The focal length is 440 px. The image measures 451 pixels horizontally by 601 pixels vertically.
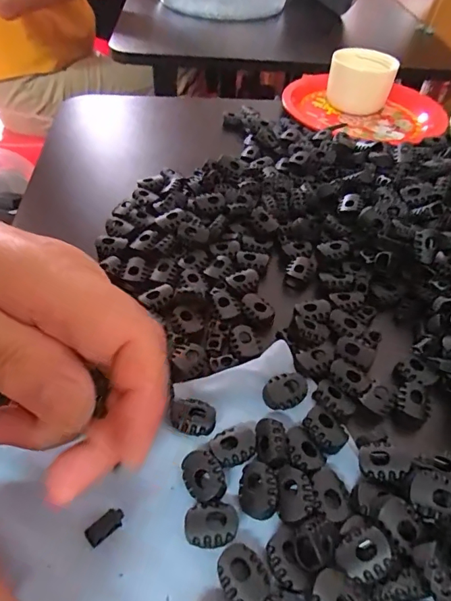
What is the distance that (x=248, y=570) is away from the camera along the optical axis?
0.165m

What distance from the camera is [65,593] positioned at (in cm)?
16.3

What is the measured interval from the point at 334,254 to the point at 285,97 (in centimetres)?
26.0

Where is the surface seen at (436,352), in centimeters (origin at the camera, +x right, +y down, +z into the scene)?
(11.6, 2.8, 24.1)

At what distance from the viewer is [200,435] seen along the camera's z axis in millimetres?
209

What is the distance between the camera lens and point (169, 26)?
0.734 metres

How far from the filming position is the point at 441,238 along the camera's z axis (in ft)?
0.880

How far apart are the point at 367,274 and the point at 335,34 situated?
683mm

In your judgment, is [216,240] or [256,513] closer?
[256,513]

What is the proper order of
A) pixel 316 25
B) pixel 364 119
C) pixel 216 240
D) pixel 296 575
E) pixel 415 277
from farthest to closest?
1. pixel 316 25
2. pixel 364 119
3. pixel 216 240
4. pixel 415 277
5. pixel 296 575

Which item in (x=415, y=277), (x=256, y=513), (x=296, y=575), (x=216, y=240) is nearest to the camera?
(x=296, y=575)

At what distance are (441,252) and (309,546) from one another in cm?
18.5

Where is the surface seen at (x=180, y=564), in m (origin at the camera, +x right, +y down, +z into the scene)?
(-0.018, 0.105, 0.174)

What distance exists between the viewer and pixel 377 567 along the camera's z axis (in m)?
0.161

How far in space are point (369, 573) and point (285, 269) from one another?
0.572 ft

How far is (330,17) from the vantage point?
749mm

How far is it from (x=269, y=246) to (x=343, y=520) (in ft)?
0.570

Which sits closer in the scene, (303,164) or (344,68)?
(303,164)

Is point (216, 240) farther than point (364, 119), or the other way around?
point (364, 119)

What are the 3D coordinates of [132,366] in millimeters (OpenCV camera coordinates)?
(-28, 20, 134)

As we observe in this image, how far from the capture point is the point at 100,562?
17.3cm

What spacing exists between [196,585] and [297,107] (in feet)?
1.464

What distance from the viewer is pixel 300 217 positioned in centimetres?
31.2
